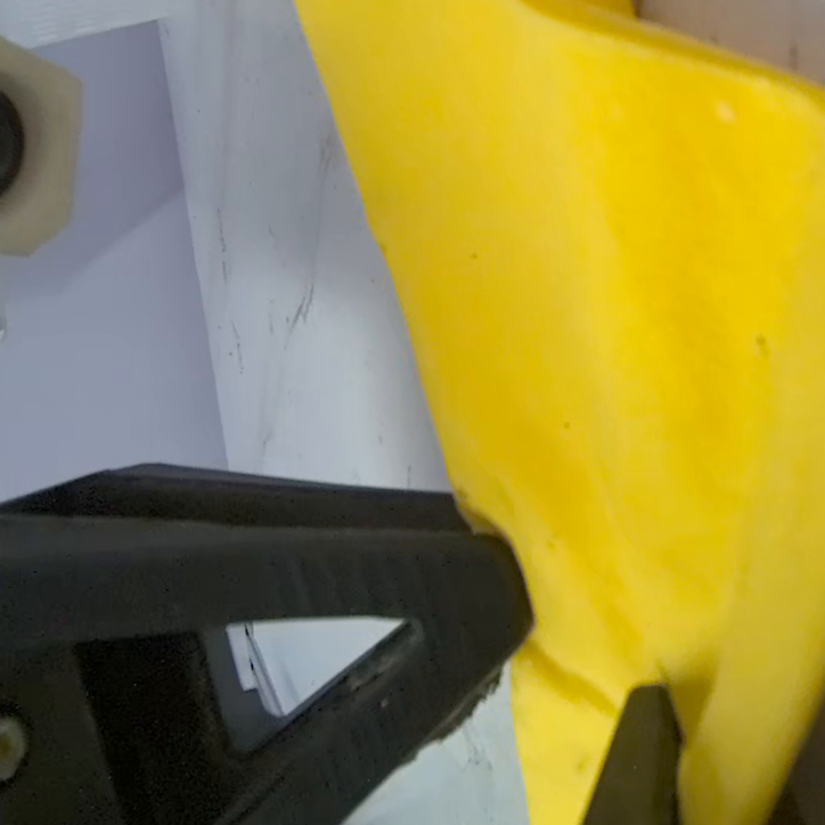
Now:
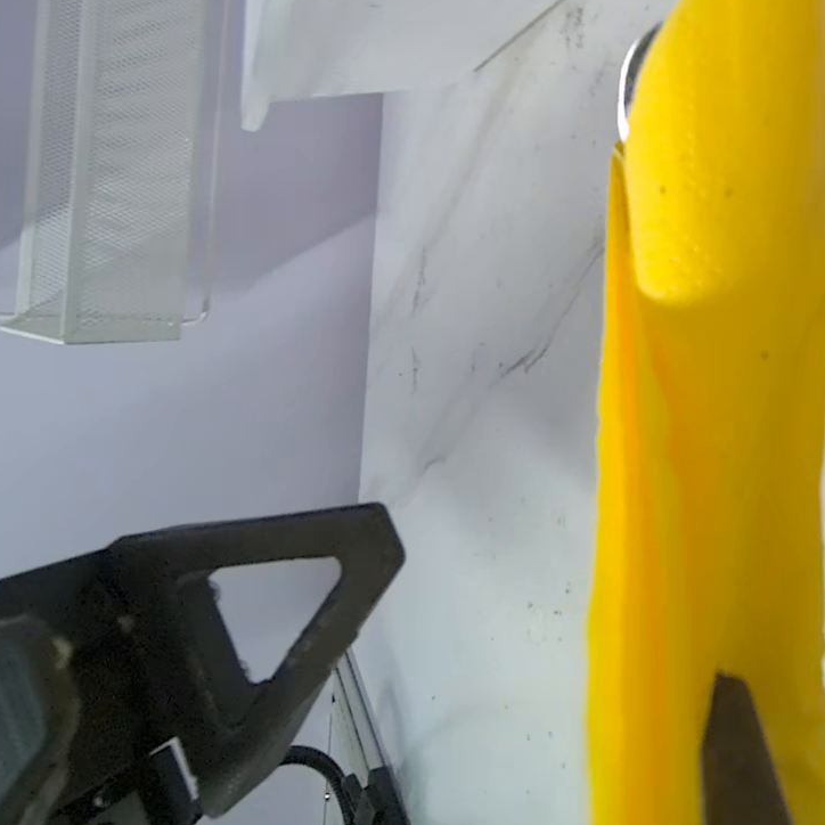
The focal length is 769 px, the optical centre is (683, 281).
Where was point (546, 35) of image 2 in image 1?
out of view
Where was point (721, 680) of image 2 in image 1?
moved
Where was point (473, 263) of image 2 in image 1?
[253, 212]
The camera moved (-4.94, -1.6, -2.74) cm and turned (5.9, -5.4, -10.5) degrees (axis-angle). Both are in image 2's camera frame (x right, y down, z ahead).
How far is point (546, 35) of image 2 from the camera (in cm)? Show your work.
Match in image 1: out of view, so can't triangulate
Depth ~ 32.4 cm
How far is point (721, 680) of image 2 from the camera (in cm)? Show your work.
Match in image 1: it moved, so can't triangulate
Depth ~ 8.5 cm
